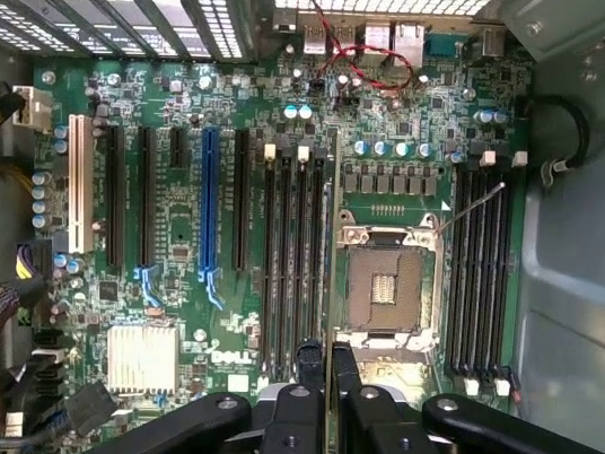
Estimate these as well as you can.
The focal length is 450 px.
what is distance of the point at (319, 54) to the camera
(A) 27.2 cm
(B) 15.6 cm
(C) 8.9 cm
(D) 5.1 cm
(A)
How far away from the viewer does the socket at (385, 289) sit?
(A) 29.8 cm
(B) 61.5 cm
(A)
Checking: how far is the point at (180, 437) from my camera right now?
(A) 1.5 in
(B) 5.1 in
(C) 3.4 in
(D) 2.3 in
(C)
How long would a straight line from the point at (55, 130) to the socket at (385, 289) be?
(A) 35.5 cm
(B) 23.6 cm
(B)
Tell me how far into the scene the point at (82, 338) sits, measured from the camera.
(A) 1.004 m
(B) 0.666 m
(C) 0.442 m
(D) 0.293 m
(D)
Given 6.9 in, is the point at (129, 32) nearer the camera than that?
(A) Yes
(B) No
(B)
